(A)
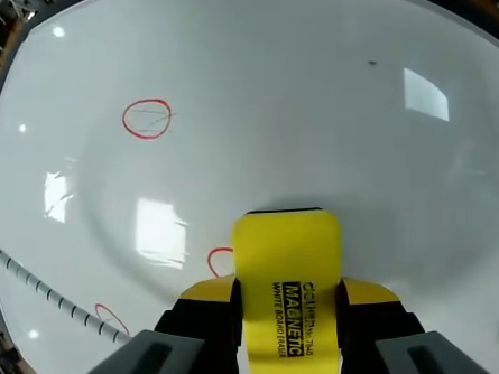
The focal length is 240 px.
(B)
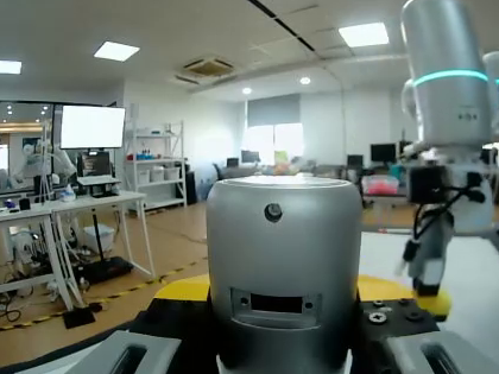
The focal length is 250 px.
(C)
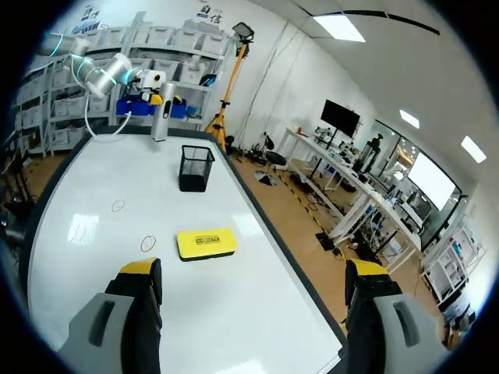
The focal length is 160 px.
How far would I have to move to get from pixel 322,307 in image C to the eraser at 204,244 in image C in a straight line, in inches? Somewhere around 10.8 inches.
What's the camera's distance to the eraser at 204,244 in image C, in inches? Around 10.6 inches.
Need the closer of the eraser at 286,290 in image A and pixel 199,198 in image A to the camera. Closer: the eraser at 286,290 in image A
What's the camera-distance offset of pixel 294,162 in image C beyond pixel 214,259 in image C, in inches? by 128.0 inches
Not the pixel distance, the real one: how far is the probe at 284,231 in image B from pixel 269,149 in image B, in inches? Roughly 225.7 inches in a straight line.
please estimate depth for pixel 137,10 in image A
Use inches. The depth is 6.0 inches.
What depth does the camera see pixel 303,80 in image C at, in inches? Estimated at 99.1 inches.
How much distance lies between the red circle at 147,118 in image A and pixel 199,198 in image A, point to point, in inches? 2.6 inches or so.
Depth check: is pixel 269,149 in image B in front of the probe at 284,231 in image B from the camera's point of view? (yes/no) No
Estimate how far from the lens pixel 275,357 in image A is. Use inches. It's about 3.6 inches away.
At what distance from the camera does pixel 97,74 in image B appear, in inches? The depth is 146.5 inches.
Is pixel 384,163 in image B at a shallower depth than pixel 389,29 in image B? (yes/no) No
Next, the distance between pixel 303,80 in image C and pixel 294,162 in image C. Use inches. It's about 69.7 inches.
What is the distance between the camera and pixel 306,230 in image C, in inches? Looks like 69.6 inches.
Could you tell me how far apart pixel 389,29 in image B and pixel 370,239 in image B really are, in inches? Straight line: 122.3 inches.
